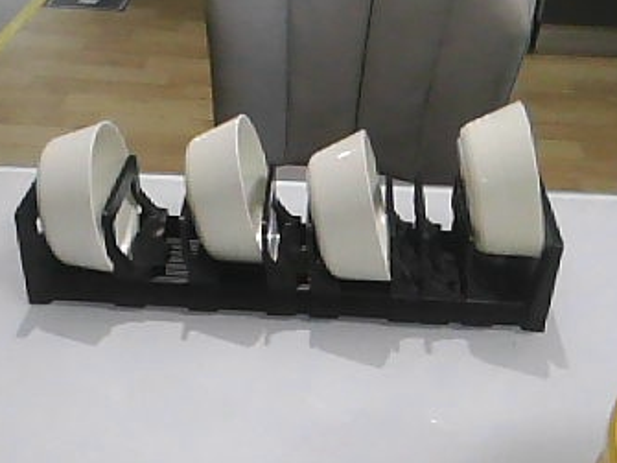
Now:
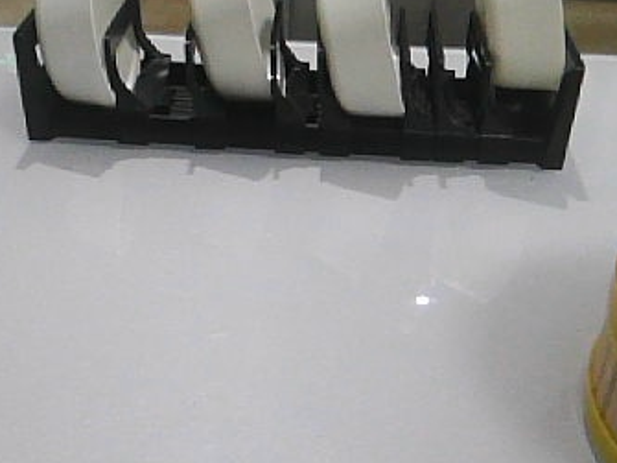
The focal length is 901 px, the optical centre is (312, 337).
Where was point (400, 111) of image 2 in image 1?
[386, 278]
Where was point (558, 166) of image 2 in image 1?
[540, 328]
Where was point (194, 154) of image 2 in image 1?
[188, 316]
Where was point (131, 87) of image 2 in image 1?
[128, 251]
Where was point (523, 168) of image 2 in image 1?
[506, 331]
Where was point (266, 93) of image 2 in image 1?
[256, 257]
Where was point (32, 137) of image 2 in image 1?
[32, 300]
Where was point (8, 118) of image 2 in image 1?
[9, 279]
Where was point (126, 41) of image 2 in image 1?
[124, 201]
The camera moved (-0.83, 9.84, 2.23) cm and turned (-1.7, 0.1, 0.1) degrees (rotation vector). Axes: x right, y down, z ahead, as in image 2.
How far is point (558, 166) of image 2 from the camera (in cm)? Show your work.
Same point in image 1: (540, 328)
Lens distortion: small
Without the rotation = (540, 328) rotated by (1.7, -0.1, -0.1) degrees = (538, 301)
Shift in y = 301 - 166 = 135 px
Pixels from centre = 301 - 337 = -36 px
Depth = (focal length × move down - pixels from centre × move ahead) / shift = (901 × 9.84 - (-36) × 2.23) / 135 = (8865.84 - (-80.28)) / 135 = 8946.12 / 135 = 66.3 cm
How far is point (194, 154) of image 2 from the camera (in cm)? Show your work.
Same point in image 1: (188, 316)
Lens distortion: small
Without the rotation = (188, 316) rotated by (1.7, -0.1, -0.1) degrees = (186, 289)
Shift in y = 289 - 154 = 135 px
Pixels from centre = 289 - 337 = -48 px
Depth = (focal length × move down - pixels from centre × move ahead) / shift = (901 × 9.84 - (-48) × 2.23) / 135 = (8865.84 - (-107.04)) / 135 = 8972.88 / 135 = 66.5 cm
